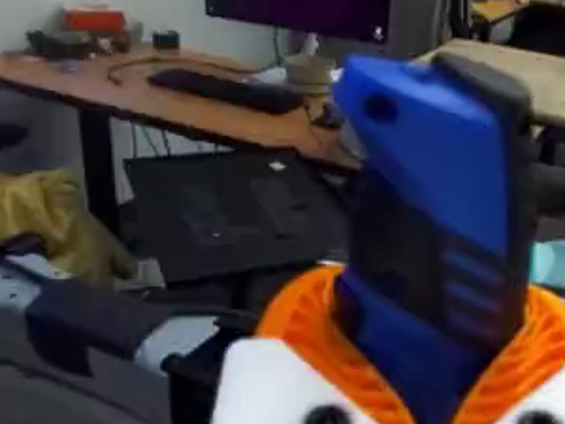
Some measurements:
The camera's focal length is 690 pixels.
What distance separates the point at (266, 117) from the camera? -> roughly 173.6 centimetres
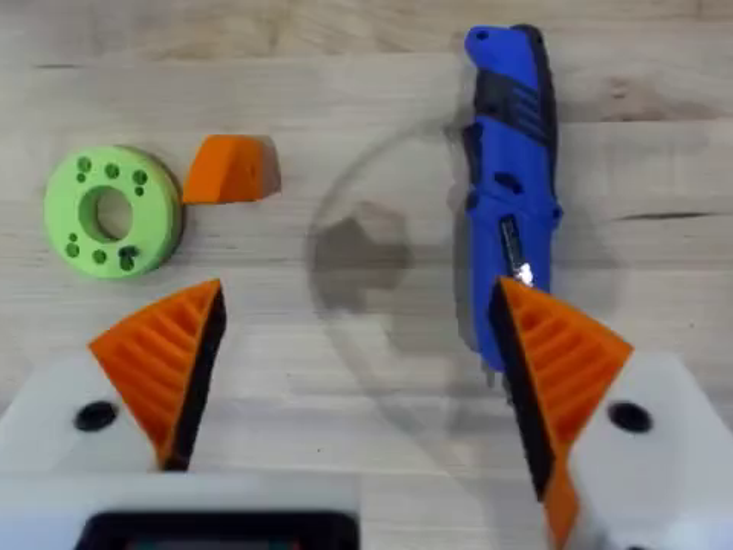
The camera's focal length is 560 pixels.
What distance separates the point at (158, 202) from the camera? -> roughly 35.5 centimetres
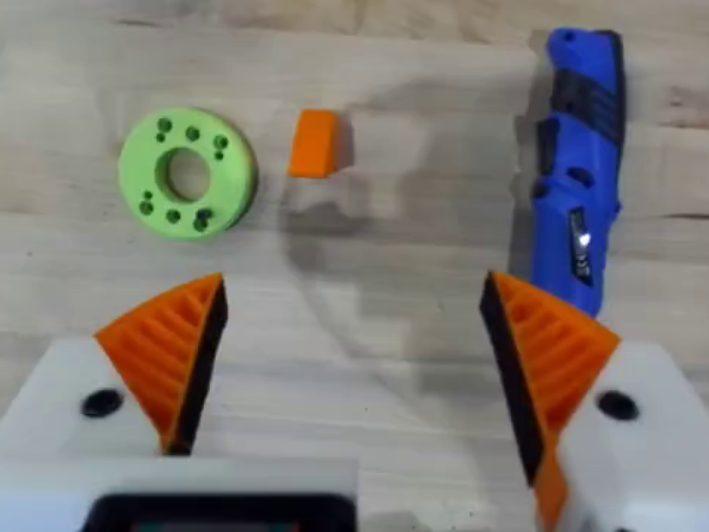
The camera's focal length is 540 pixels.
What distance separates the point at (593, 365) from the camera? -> roughly 12.7 centimetres
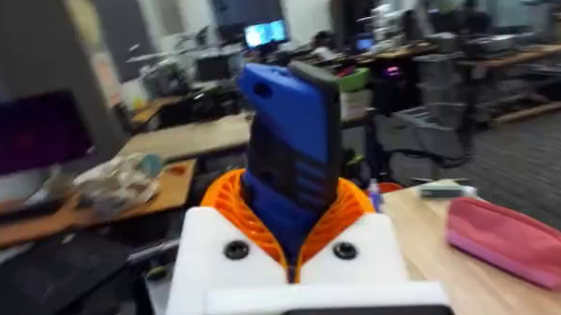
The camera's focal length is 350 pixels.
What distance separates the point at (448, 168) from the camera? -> roughly 303.4 centimetres
